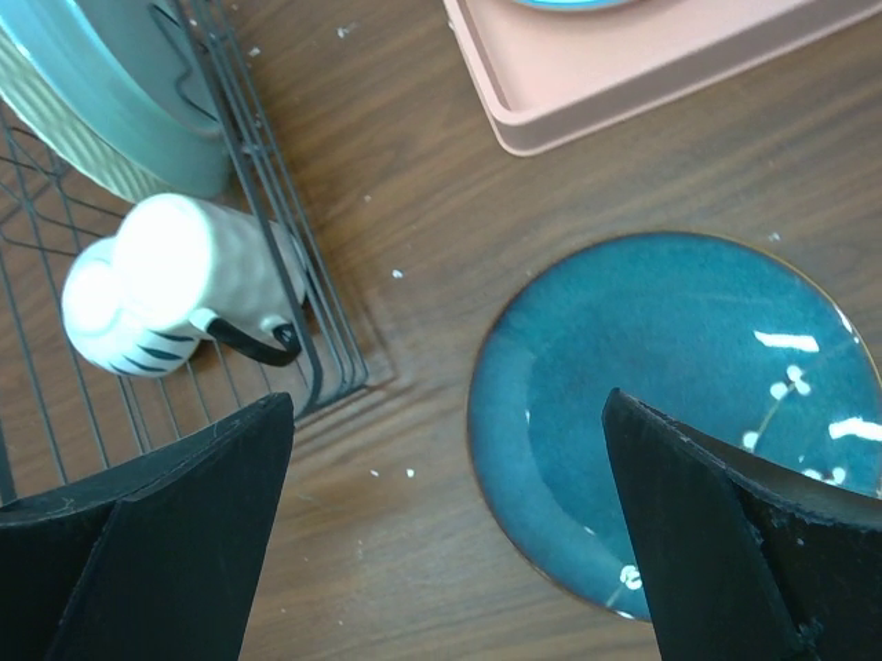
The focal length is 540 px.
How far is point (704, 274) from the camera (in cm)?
29.1
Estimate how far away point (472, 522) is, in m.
0.353
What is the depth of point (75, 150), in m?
0.300
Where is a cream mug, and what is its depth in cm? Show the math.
Location: (195, 267)
Edge pixels: (114, 246), (287, 297)
Span in the image = sqrt((287 - 114)^2 + (297 - 246)^2) = 180 px
Real span ≈ 10.6 cm
Distance = focal length * real span / span in the image = 540 * 10.6 / 180 = 31.8 cm
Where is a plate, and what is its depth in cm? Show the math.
Location: (699, 324)
Edge pixels: (489, 503), (841, 311)
Span in the image = sqrt((841 - 489)^2 + (503 - 311)^2) = 401 px
Real span ≈ 21.1 cm
Distance = focal length * real span / span in the image = 540 * 21.1 / 401 = 28.4 cm
